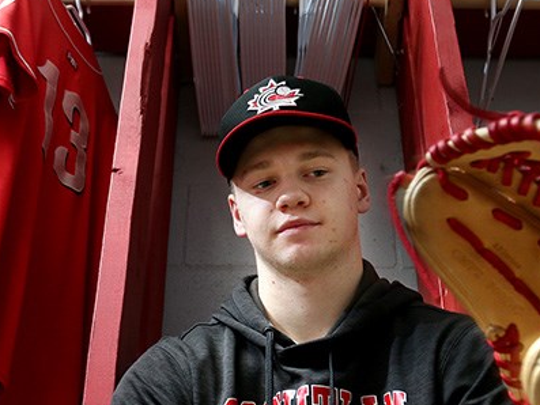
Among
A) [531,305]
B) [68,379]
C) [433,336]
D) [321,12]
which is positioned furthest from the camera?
[321,12]

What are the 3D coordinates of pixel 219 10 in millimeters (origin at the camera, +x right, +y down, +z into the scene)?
(-94, -360, 1763)

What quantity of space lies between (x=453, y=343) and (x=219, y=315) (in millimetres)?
319

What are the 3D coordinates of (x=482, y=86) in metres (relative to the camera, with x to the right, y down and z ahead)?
(0.45, -0.25, 2.00)

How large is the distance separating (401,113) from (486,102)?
7.6 inches

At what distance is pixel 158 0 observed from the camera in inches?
65.4

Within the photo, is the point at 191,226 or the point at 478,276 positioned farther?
the point at 191,226

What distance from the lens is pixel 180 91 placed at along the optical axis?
2011mm

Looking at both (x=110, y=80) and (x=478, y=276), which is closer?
(x=478, y=276)

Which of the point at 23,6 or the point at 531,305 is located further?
the point at 23,6

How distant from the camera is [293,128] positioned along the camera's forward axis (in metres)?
1.32

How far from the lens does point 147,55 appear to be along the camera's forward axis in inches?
60.9

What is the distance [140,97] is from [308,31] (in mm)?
429

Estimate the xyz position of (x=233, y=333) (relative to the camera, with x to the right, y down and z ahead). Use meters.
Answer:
(-0.05, 0.17, 1.23)

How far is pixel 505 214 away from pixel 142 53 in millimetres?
768

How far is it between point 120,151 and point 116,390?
0.42 meters

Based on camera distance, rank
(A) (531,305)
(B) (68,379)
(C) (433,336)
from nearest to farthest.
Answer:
(A) (531,305) → (C) (433,336) → (B) (68,379)

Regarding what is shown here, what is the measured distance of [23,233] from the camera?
4.56 feet

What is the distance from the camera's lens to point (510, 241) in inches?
38.6

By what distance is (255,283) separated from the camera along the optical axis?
52.5 inches

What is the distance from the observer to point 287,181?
1261mm

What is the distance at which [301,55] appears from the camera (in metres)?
1.83

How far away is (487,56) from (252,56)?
493 millimetres
